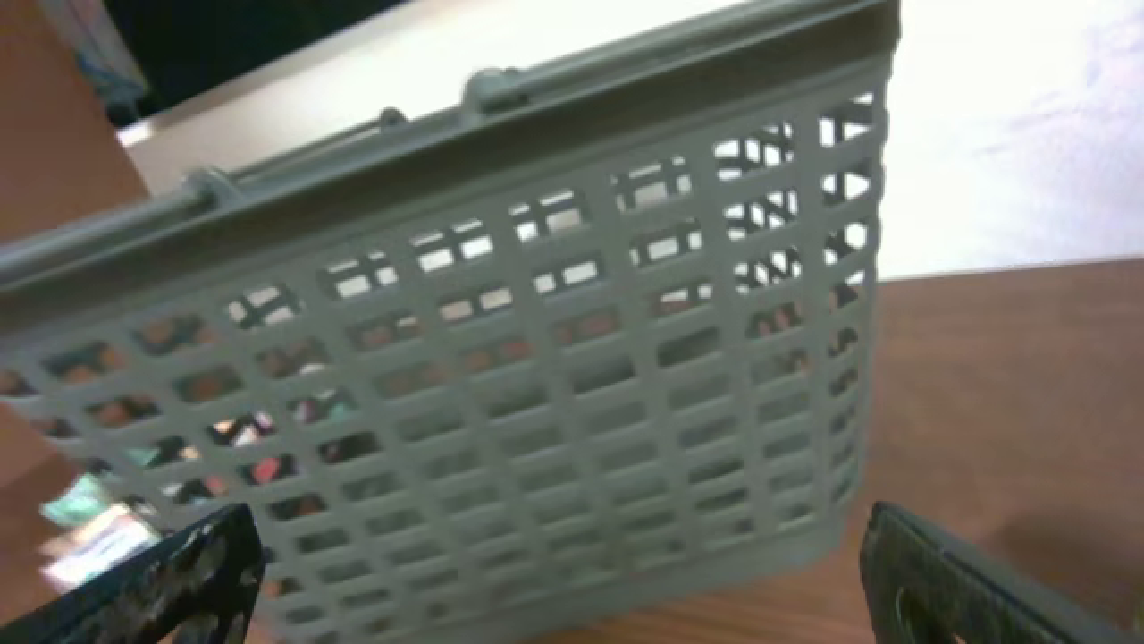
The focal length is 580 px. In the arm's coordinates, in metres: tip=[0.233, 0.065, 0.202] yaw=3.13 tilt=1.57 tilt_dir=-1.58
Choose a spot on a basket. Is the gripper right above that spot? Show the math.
Basket: pixel (474, 337)
Going straight down, the gripper lands: below the picture
Gap right in the picture ≈ -0.039 m
Gap up in the picture ≈ 0.120 m
Picture right, in the arm's axes = (cos(yaw), sin(yaw)) = (cos(3.13), sin(3.13)) = (-1.000, 0.012)
Picture up, in the arm's axes = (-sin(yaw), cos(yaw)) = (-0.012, -1.000)
Move = gap right × picture right + gap up × picture up = -0.039 × (-1.000, 0.012) + 0.120 × (-0.012, -1.000) = (0.038, -0.120) m
New position = tip + move = (0.233, 0.065) + (0.038, -0.120) = (0.271, -0.055) m
Distance to move = √(0.038² + (-0.120)²) = 0.126 m
Lined up (within 0.02 m)? 0.126 ≥ 0.02, so no
